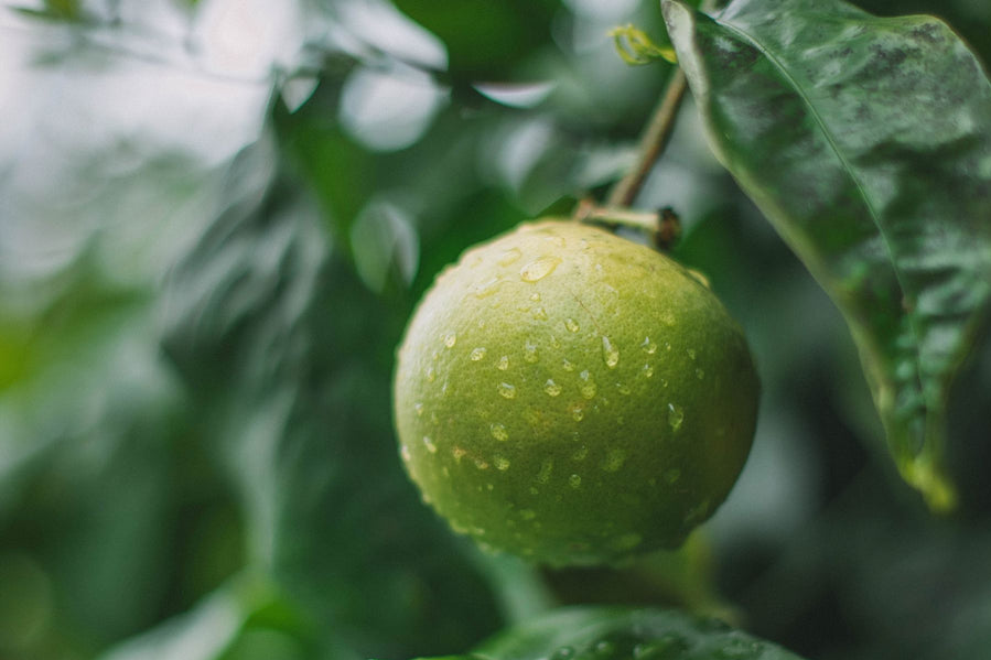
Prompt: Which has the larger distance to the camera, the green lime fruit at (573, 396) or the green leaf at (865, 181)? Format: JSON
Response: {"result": "green lime fruit"}

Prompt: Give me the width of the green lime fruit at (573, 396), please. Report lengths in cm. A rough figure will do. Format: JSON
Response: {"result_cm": 6}

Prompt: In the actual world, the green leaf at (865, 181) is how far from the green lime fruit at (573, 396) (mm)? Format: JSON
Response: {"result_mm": 63}

